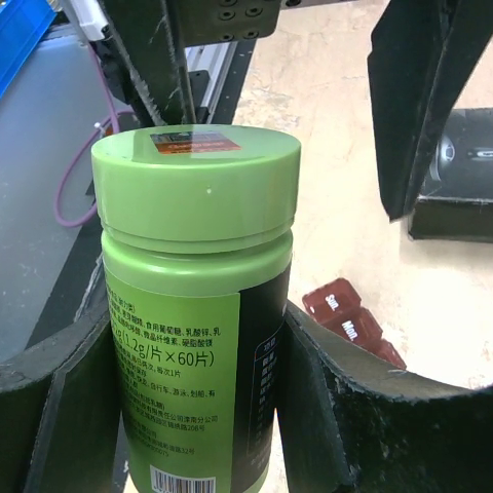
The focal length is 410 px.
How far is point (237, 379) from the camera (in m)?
0.099
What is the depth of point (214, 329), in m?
0.090
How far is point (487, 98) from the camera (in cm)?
39.3
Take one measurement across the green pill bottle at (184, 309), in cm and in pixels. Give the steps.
Real size ≈ 4.3 cm
Edges: (110, 309), (285, 309)
Size in pixels = 285 − 110 = 175 px
